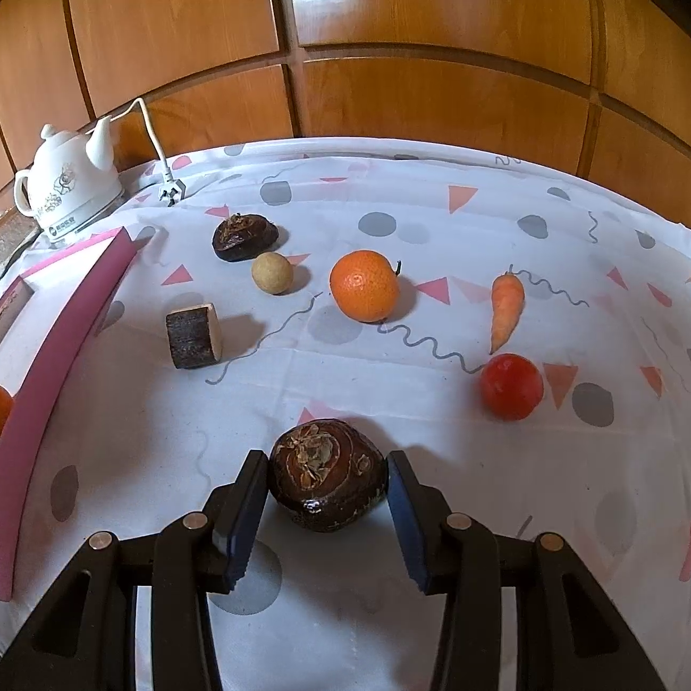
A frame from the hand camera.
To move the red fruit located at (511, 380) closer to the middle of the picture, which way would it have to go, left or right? left
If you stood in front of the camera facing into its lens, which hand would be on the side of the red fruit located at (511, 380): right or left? left
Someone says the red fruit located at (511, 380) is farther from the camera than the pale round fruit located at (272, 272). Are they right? no
